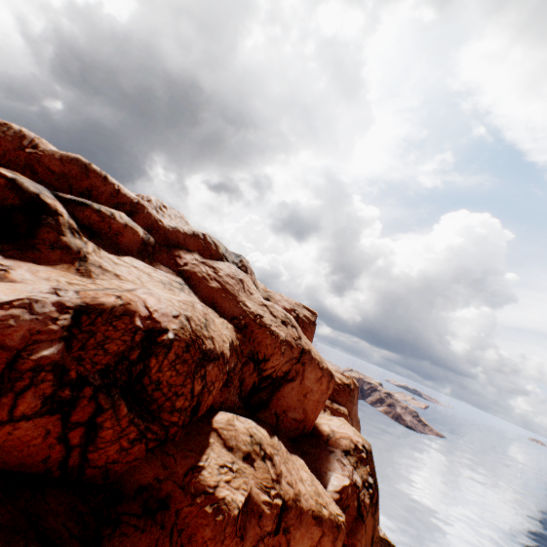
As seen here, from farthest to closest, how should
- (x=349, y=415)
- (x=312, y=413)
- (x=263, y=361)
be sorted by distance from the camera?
1. (x=349, y=415)
2. (x=312, y=413)
3. (x=263, y=361)

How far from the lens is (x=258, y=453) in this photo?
2157 cm

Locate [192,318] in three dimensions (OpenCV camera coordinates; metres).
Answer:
(-5.34, 2.97, 20.62)

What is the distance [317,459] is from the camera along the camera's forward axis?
32.0m

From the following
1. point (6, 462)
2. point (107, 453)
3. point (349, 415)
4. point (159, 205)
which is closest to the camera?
point (6, 462)

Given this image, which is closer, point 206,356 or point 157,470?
point 157,470

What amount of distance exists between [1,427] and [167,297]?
981cm

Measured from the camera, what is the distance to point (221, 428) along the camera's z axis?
2129cm

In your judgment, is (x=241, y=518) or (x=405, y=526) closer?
(x=241, y=518)

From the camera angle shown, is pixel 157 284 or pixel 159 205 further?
pixel 159 205

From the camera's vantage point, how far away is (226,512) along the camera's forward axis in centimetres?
1679

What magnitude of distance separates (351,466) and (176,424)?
23246mm

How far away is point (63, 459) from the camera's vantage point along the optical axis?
1449cm

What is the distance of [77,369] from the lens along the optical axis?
14.7m

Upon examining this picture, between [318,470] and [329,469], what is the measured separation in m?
1.03

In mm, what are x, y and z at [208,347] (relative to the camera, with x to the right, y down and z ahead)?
(-4207, 4782, 20173)

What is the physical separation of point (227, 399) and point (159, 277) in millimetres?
11436

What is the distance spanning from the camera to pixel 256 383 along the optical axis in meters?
29.9

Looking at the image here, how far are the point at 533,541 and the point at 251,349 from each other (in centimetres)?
8767

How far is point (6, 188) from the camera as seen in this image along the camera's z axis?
2019 centimetres

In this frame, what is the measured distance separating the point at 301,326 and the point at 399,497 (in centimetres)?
4900

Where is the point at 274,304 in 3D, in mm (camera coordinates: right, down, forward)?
(116, 3715, 37050)

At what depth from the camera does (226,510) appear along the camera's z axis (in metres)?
16.9
